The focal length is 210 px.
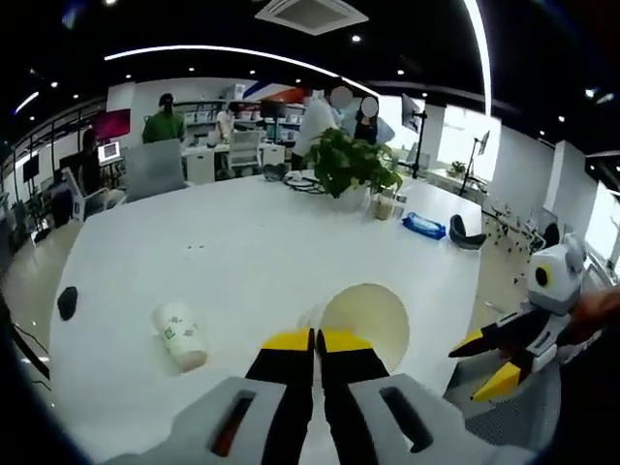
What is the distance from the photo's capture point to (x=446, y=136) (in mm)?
4010

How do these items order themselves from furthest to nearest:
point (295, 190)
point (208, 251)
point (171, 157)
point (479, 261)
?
point (171, 157) → point (295, 190) → point (479, 261) → point (208, 251)

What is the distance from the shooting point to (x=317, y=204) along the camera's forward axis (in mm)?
816

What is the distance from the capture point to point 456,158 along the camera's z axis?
3.945 metres

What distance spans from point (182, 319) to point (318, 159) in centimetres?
68.4

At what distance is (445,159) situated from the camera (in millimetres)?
4180

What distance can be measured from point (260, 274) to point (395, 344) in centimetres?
35.6

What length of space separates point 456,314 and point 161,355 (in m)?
0.579

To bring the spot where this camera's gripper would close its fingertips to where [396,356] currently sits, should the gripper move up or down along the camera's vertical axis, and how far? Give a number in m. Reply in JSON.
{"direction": "down", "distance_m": 0.030}

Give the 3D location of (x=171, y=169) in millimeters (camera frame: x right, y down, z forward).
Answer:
(-984, -431, 1100)

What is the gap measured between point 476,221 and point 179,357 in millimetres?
1382

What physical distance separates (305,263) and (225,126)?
3.662 m

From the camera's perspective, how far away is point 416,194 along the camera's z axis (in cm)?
122.2

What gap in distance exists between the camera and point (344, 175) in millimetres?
724

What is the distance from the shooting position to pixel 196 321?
0.288 meters

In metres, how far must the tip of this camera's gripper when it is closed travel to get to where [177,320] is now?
0.221

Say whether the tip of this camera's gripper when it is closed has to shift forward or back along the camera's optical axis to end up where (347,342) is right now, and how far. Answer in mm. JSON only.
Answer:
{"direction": "back", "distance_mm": 32}

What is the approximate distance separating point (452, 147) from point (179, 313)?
5.641m

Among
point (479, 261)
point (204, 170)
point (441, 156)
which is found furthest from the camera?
point (441, 156)

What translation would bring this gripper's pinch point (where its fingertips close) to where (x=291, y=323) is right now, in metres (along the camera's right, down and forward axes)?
(-0.040, 0.105, 0.201)

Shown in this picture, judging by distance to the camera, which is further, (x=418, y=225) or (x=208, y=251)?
(x=418, y=225)

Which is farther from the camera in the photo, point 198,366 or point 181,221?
point 181,221

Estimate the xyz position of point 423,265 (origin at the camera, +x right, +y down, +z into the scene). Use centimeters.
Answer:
(30.2, 9.5, 51.2)

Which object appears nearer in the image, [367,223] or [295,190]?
[367,223]

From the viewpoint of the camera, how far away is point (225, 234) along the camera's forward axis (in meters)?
0.543

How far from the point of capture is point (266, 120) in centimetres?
395.3

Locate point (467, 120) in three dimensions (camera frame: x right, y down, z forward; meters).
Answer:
(3.744, -2.754, 3.449)
